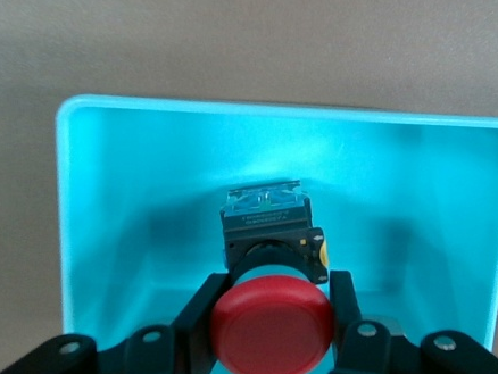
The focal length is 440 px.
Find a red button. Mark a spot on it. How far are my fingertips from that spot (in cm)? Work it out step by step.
Where the fingertips would meet: at (278, 296), depth ≈ 16.4 cm
Red button: at (273, 321), depth ≈ 12.6 cm
Forward = object depth − fingertip depth = 12.6 − 16.4 = -3.8 cm
Right of the fingertips ≈ 0.1 cm
Down from the fingertips ≈ -0.7 cm
Straight-line distance = √(forward² + right² + down²) = √((-3.8)² + 0.1² + (-0.7)²) = 3.9 cm
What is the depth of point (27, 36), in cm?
18.7
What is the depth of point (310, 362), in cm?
12.8
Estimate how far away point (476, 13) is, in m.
0.204
